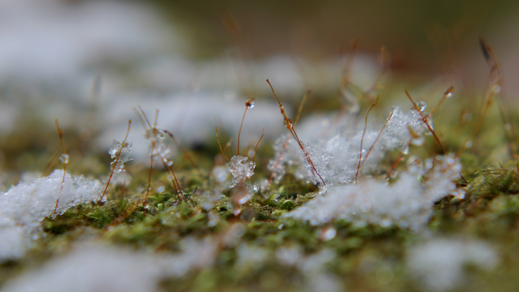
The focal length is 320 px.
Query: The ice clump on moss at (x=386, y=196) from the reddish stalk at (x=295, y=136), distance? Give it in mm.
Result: 17
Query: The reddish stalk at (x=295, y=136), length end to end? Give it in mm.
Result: 18
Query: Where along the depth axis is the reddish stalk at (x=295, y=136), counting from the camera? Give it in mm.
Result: 50
